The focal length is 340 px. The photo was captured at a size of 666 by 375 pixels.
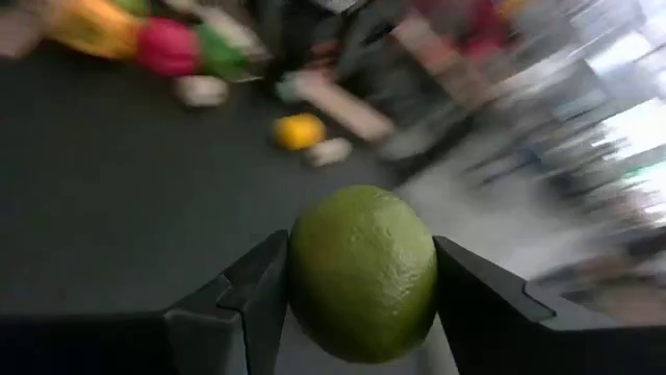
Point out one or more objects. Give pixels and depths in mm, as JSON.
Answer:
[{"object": "lime", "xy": [363, 273], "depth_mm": 83}]

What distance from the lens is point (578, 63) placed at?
3.53 metres

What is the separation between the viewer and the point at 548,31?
3.48 meters

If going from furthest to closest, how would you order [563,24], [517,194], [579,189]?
[517,194], [579,189], [563,24]

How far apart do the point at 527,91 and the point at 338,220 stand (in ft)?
14.50

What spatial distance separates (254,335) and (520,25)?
4.35 meters

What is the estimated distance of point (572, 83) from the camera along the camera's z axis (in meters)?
3.61

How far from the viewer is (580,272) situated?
2602 mm

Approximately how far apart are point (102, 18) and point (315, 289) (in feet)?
1.70

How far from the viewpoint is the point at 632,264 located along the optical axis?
9.008ft

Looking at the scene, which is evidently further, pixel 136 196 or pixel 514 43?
pixel 514 43

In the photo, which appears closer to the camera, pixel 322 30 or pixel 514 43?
pixel 322 30

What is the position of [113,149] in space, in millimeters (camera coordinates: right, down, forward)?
(-274, -50, 415)

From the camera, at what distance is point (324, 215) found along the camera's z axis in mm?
94

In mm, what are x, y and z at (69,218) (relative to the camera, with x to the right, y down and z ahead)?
(-270, 29, 339)

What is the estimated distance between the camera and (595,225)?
3950 millimetres

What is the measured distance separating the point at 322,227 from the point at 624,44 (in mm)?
4657

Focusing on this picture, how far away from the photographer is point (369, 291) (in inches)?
3.20
